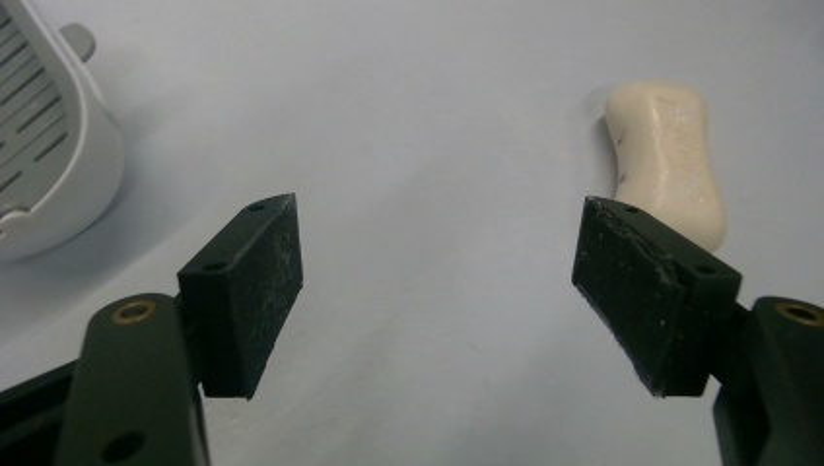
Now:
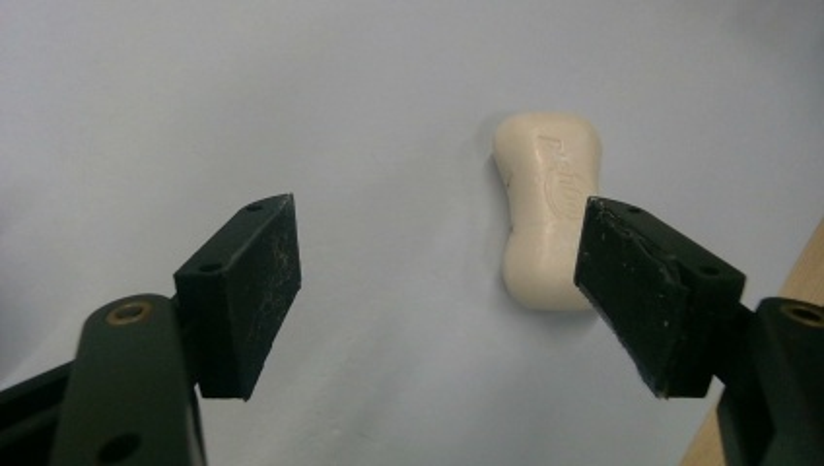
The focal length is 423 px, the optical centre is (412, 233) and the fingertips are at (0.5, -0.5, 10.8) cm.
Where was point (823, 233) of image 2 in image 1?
out of view
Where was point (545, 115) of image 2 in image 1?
[658, 83]
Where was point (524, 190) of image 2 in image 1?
[639, 143]
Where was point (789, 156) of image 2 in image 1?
out of view
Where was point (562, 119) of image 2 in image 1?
[676, 87]
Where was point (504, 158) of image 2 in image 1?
[617, 117]
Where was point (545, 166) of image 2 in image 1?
[661, 123]
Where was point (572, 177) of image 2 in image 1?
[686, 135]
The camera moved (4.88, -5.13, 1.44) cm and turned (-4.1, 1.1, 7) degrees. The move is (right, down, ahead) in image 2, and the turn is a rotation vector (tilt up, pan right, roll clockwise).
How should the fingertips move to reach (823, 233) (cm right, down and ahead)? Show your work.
Match in image 1: out of view, so can't triangulate
Depth ≈ 21.7 cm
Right of the camera ≈ 21.3 cm
Down from the camera ≈ 0.0 cm
From the fingertips = (right, down, depth) - fingertips = (21.3, 0.0, 21.7) - (0.5, -0.5, 10.8) = (20.8, 0.5, 10.9) cm
Between the fingers? no
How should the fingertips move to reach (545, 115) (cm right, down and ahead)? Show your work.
Match in image 1: (658, 83)
Lens distortion: small
Without the rotation = (658, 83) rotated by (4.1, -1.1, -7) degrees = (632, 20)
Parallax in y = 20 - 115 = -95 px
Pixels from centre = 20 - 233 = -213 px
Depth = (focal length × move down - pixels from centre × move ahead) / parallax = (423 × (-5.13) - (-213) × 1.44) / (-95) = (-2169.99 - (-306.72)) / (-95) = -1863.27 / (-95) = 19.6 cm
Right of the camera = (x - centre x) × depth / focal length = (545 - 412) × 19.6 / 423 = 6.2 cm
Down from the camera = (y - centre y) × depth / focal length = (115 - 233) × 19.6 / 423 = -5.5 cm
From the fingertips = (right, down, depth) - fingertips = (6.2, -5.5, 19.6) - (0.5, -0.5, 10.8) = (5.7, -5.0, 8.8) cm
Between the fingers? no
